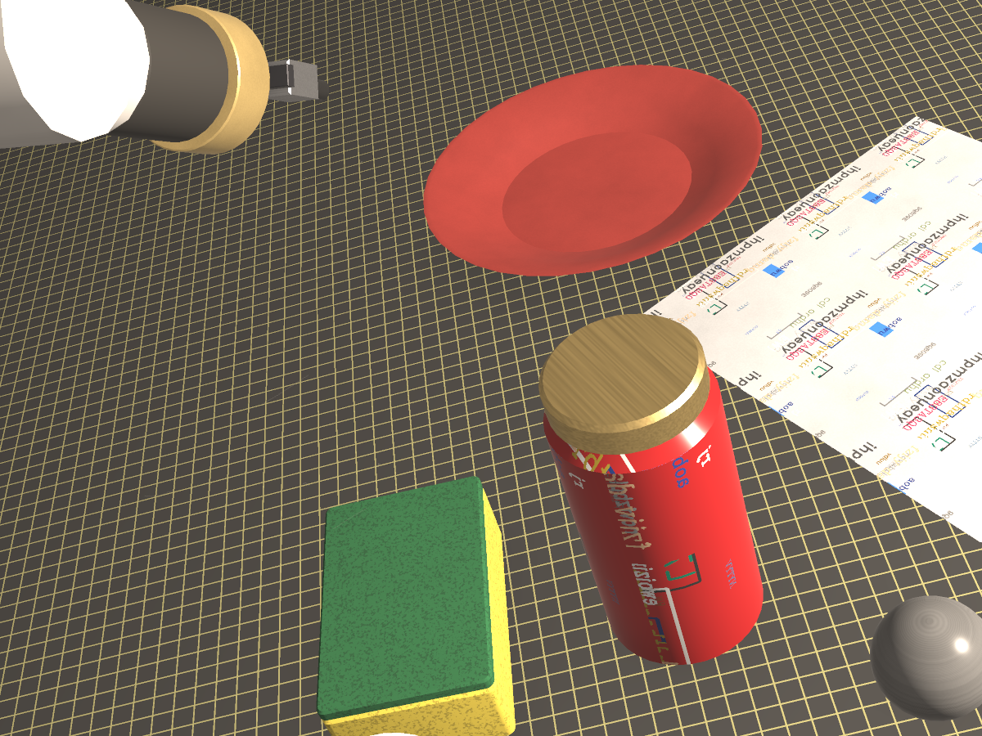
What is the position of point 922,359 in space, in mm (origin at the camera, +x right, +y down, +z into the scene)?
(200, -4, 666)

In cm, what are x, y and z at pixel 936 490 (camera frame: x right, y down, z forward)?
(18.9, 5.2, 61.0)

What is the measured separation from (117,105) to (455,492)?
8.72 inches

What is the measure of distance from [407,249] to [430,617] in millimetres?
308

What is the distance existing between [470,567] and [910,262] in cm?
28.4

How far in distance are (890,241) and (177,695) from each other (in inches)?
16.24

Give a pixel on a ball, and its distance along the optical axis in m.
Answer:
[930,657], 0.506 m

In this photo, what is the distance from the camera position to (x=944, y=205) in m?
0.740

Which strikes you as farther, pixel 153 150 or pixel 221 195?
pixel 153 150

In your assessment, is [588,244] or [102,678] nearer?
[102,678]

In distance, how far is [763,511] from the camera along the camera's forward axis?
626 millimetres

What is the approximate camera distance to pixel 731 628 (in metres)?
0.565

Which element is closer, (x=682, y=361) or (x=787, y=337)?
(x=682, y=361)

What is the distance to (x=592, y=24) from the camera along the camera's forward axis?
96.5 centimetres

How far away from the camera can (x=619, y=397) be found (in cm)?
49.6

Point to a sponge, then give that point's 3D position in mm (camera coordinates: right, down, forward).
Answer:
(415,617), at (-31, 101, 582)

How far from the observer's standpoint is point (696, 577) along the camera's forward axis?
53.8cm

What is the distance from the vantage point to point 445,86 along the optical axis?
957 mm

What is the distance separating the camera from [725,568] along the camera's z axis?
0.544m
